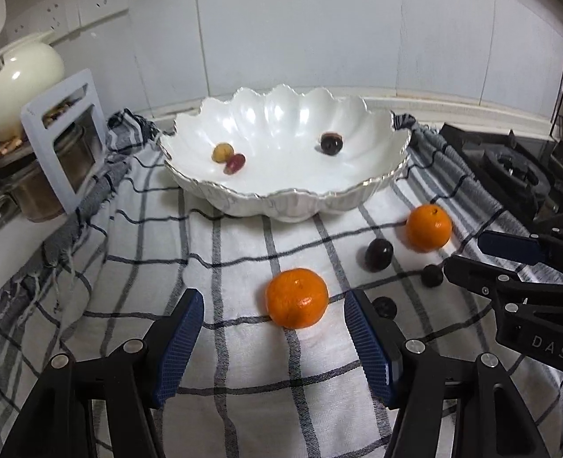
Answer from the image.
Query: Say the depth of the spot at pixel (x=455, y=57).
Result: Roughly 38.0 cm
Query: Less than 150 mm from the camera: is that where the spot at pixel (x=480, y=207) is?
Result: No
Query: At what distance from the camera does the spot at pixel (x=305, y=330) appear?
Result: Roughly 19.1 cm
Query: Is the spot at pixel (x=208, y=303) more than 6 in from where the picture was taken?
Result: Yes
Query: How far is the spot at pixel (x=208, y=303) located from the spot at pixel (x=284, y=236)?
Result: Roughly 9.6 cm
